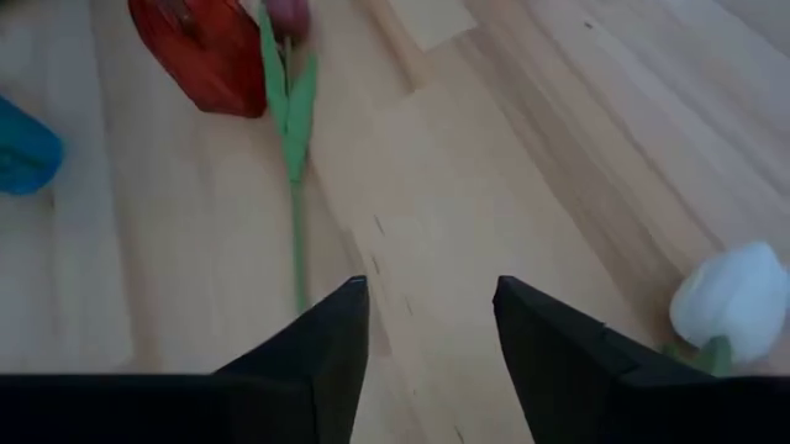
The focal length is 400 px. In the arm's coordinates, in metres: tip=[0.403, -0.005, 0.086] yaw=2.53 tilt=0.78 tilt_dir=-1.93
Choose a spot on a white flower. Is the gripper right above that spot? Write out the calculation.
White flower: at (731, 304)
Spot straight below the gripper: (466, 332)
Offset right in the picture ≈ 0.102 m
Offset up in the picture ≈ 0.004 m
Picture right, in the arm's axes = (cos(yaw), sin(yaw)) = (cos(2.53), sin(2.53)) = (-0.819, 0.574)
Picture up, in the arm's axes = (-sin(yaw), cos(yaw)) = (-0.574, -0.819)
Move = offset right * picture right + offset up * picture up = 0.102 * (-0.819, 0.574) + 0.004 * (-0.574, -0.819) = (-0.086, 0.055) m
New position = tip + move = (0.403, -0.005) + (-0.086, 0.055) = (0.317, 0.050) m
Distance to move = sqrt((-0.086)^2 + 0.055^2) = 0.102 m
Lined up (within 0.02 m)? 0.102 >= 0.02, so no
